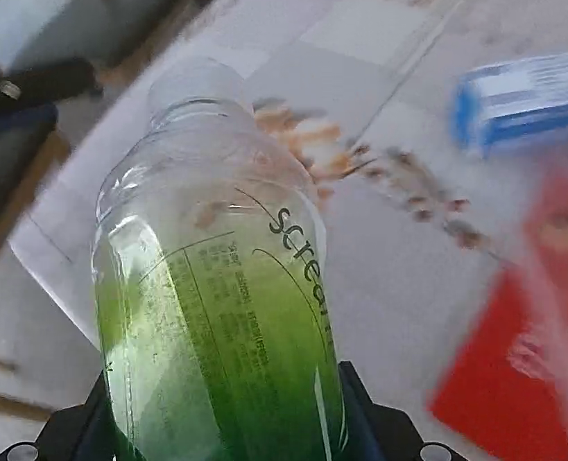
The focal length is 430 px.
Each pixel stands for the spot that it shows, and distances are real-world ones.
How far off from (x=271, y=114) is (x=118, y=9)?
0.566 meters

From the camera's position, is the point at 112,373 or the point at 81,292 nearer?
the point at 112,373

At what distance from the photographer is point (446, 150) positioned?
9.82 inches

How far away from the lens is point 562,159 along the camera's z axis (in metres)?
0.227

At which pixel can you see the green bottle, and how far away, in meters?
(223, 368), 0.086 meters

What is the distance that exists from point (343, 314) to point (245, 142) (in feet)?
0.377

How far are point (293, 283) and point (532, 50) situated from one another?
315mm

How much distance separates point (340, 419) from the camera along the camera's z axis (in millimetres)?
91

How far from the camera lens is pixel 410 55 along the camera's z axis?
30.3 cm

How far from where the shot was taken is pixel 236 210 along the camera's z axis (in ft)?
0.344

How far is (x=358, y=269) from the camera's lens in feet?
0.727

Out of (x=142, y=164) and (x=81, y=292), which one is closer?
(x=142, y=164)

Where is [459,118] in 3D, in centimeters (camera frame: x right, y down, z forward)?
(10.7, -6.9, 23.8)

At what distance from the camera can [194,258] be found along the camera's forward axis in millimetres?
97

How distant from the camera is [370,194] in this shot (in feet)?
0.801

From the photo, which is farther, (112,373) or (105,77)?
(105,77)

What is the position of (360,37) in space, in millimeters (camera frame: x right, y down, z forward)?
(67, -160, 326)

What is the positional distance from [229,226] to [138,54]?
56.5cm
